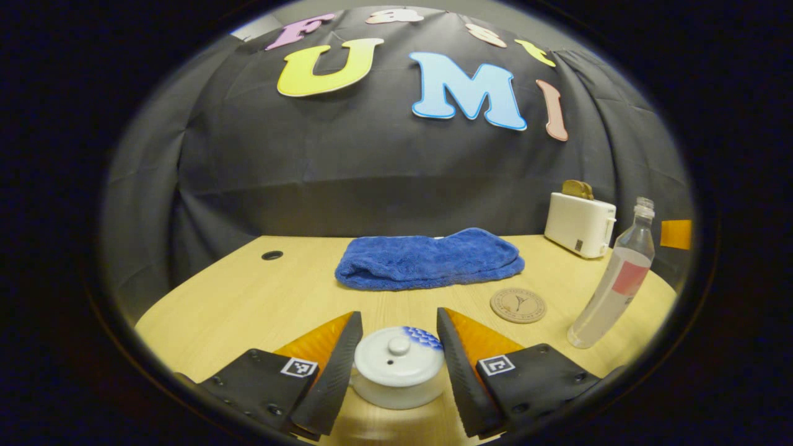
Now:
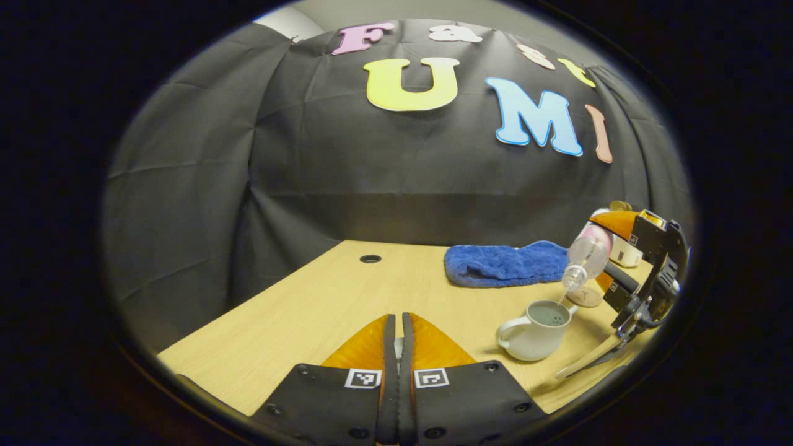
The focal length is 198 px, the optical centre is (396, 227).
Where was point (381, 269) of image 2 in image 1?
[275, 267]
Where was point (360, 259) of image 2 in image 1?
[263, 256]
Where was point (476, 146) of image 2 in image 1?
[389, 124]
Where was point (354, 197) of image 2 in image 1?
[260, 191]
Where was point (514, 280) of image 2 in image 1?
[416, 281]
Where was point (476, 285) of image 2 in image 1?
[364, 287]
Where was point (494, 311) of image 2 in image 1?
[374, 322]
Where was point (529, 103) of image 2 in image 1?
[460, 75]
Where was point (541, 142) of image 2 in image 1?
[471, 115]
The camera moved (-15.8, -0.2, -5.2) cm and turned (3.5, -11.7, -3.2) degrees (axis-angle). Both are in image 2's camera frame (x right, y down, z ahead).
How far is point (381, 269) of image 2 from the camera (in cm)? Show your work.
Same point in image 1: (275, 267)
Lens distortion: too large to triangulate
Depth by eye ≈ 46.3 cm
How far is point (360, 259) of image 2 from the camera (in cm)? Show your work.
Same point in image 1: (263, 256)
Lens distortion: too large to triangulate
Depth by eye ≈ 52.5 cm
